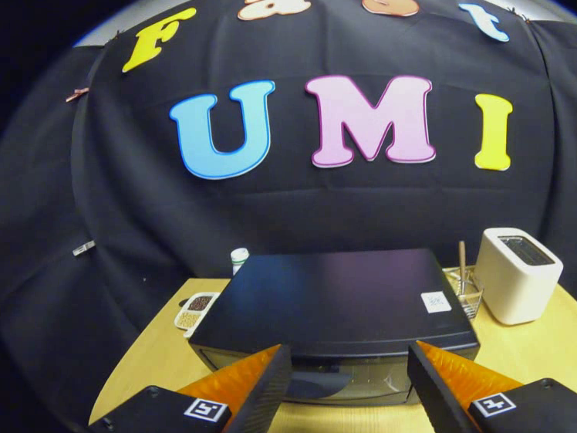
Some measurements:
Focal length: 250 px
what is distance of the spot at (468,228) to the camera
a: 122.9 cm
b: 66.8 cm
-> b: 66.8 cm
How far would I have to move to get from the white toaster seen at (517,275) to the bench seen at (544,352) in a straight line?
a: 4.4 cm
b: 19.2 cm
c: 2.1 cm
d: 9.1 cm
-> b: 19.2 cm
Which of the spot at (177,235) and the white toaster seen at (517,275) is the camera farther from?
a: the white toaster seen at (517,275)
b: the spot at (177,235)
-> b: the spot at (177,235)
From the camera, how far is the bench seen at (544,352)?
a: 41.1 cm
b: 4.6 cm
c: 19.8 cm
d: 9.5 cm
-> c: 19.8 cm
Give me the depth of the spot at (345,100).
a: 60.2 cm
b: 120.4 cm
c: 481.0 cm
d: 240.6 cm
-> a: 60.2 cm
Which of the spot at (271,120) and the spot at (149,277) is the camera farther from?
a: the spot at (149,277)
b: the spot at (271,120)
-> a: the spot at (149,277)
